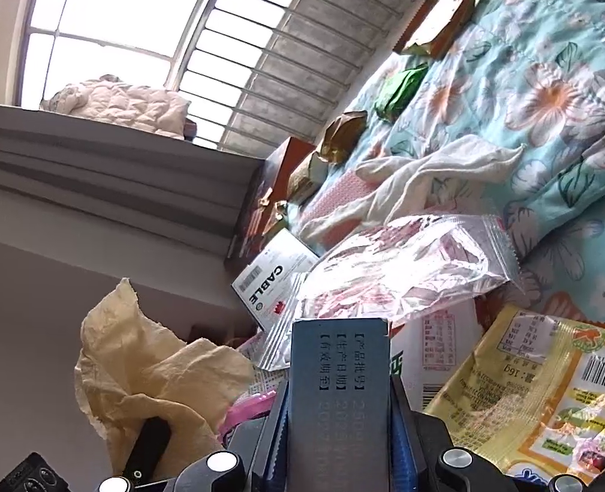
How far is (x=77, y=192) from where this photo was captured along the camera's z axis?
1338 mm

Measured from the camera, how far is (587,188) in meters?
0.138

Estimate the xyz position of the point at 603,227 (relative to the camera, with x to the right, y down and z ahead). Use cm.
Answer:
(14.0, -1.5, 13.2)

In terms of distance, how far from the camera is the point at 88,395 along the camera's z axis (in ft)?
0.613

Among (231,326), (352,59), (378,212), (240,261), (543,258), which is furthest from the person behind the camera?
(352,59)

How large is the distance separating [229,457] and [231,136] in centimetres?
256.5

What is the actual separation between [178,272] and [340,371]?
1438mm

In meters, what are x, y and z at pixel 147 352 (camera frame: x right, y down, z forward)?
(-0.110, 0.070, 0.233)

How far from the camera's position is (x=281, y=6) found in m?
1.829

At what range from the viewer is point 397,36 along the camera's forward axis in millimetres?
1773

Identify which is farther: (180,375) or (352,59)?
(352,59)

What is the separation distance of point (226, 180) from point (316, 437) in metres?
1.518

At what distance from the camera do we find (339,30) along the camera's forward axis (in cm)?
194.7

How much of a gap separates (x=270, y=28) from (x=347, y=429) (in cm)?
229.5

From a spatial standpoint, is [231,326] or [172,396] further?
[231,326]

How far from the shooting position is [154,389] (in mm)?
221

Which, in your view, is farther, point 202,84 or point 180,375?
point 202,84

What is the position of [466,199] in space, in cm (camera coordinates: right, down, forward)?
(9.2, -2.9, 19.4)

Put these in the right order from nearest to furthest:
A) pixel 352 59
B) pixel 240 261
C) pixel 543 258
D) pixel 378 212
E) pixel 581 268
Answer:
pixel 581 268 → pixel 543 258 → pixel 378 212 → pixel 240 261 → pixel 352 59

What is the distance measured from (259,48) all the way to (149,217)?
1259 mm

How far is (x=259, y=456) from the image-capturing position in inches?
3.04

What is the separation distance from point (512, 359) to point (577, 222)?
80 millimetres

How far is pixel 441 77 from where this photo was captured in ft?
0.936
